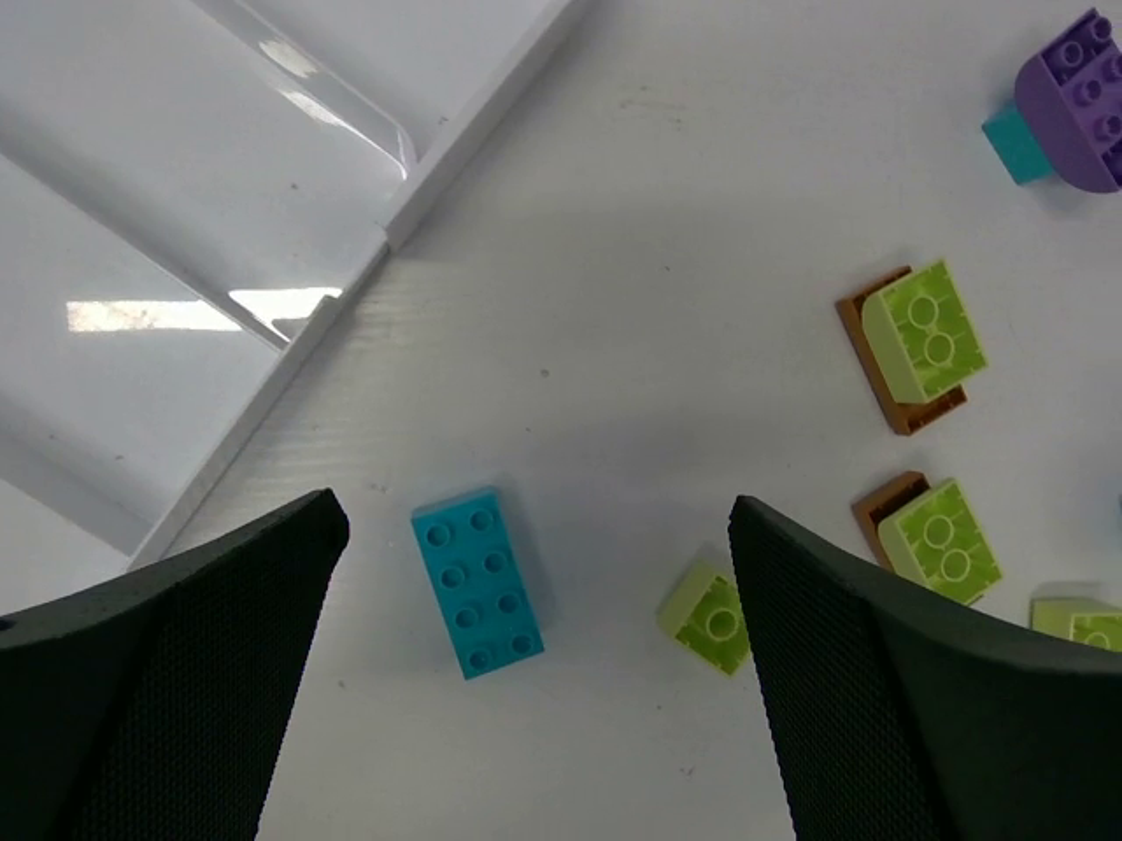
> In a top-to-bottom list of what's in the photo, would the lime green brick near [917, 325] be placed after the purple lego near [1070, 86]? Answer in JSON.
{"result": "yes"}
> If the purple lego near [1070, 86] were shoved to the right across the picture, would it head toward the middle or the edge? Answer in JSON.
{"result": "the edge"}
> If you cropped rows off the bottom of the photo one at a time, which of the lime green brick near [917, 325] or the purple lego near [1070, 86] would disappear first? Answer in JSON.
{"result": "the lime green brick"}
